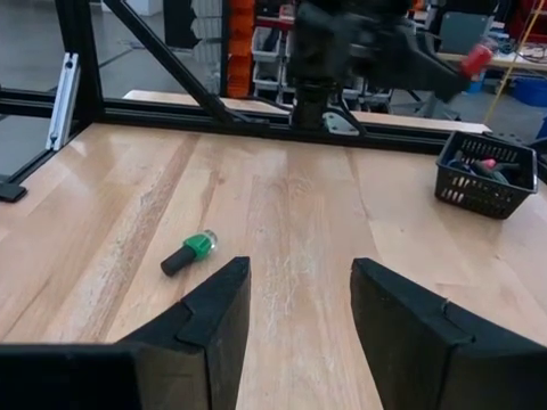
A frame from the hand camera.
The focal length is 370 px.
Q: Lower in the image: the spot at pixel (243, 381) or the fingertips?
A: The spot at pixel (243, 381).
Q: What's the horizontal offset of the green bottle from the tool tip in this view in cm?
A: 7.3 cm to the left.
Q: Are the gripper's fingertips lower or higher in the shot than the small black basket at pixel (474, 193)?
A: Lower.
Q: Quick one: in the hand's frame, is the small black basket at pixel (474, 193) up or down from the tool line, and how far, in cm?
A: 8.6 cm down.
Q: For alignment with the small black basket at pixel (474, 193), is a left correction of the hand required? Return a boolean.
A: False
